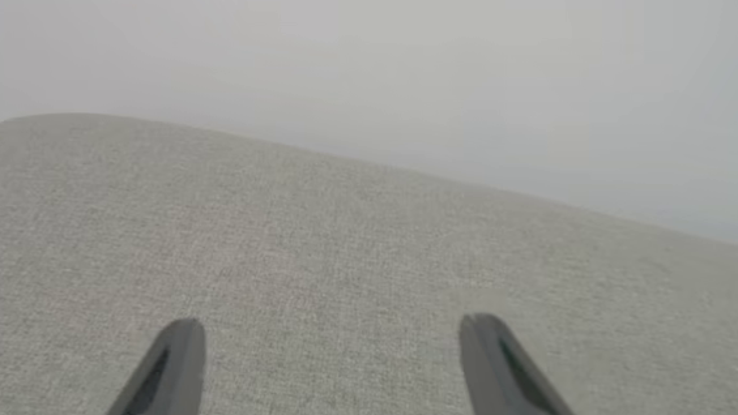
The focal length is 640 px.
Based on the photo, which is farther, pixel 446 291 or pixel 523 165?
pixel 523 165

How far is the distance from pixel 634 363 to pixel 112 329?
23.3 centimetres

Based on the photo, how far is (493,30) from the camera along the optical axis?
563mm

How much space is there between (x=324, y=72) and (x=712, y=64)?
0.336 m

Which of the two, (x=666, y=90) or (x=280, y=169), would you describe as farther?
(x=666, y=90)

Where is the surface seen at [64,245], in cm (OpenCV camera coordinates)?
(-15.1, 1.9, 31.1)

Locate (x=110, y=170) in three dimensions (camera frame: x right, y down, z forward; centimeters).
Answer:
(-15.9, -2.3, 38.9)

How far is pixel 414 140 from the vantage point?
617 mm

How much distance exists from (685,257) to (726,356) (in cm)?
9.8

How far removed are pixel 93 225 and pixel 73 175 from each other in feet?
0.208

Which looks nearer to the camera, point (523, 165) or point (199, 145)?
point (199, 145)

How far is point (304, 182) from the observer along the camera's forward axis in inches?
16.05

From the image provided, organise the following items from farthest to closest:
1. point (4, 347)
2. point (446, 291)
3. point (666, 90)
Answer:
point (666, 90) → point (446, 291) → point (4, 347)

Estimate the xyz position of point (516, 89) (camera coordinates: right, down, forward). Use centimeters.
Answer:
(13.1, -10.6, 58.9)

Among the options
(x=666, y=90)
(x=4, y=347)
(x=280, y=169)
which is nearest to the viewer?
(x=4, y=347)

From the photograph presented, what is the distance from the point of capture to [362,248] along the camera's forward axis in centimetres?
34.5

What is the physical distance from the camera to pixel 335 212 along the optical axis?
37.6 centimetres

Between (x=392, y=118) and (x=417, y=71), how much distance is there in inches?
1.94

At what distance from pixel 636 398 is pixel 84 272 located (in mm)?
254

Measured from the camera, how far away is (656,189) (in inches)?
24.99

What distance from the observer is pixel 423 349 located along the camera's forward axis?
28.2 centimetres

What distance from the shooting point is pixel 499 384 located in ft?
0.281

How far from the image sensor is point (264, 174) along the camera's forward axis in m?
0.411
